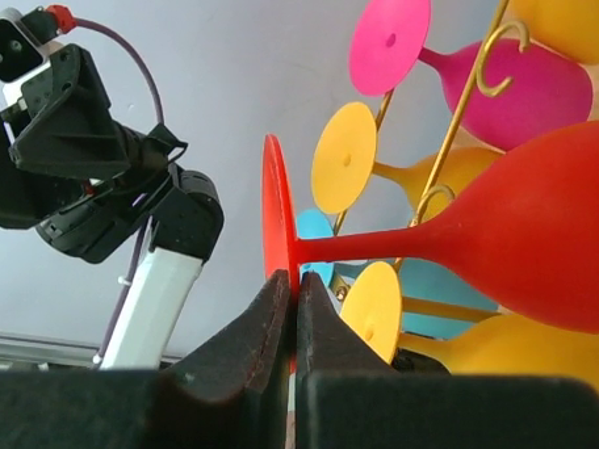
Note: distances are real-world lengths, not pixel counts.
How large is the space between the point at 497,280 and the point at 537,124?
236mm

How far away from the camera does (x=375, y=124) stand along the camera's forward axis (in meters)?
0.306

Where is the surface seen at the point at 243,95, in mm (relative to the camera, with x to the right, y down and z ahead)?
(-84, -196, 775)

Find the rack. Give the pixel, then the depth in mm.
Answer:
(472, 88), 248 mm

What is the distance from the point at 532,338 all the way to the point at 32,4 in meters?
0.699

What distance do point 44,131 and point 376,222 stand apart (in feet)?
2.249

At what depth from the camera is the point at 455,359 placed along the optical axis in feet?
0.918

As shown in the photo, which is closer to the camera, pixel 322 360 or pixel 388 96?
pixel 322 360

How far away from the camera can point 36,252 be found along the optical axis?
0.799 metres

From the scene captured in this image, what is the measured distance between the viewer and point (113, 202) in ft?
1.494

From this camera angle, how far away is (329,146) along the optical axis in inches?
13.96

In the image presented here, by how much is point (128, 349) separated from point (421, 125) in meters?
0.593

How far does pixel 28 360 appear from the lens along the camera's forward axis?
0.851 meters

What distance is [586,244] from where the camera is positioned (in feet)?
0.467

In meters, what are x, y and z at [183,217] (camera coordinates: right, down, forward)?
(-0.105, -0.007, 0.466)

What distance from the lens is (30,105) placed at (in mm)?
377

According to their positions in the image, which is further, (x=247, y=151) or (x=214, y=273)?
(x=214, y=273)

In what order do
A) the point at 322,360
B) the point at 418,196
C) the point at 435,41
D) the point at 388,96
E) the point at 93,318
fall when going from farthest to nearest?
1. the point at 93,318
2. the point at 435,41
3. the point at 418,196
4. the point at 388,96
5. the point at 322,360
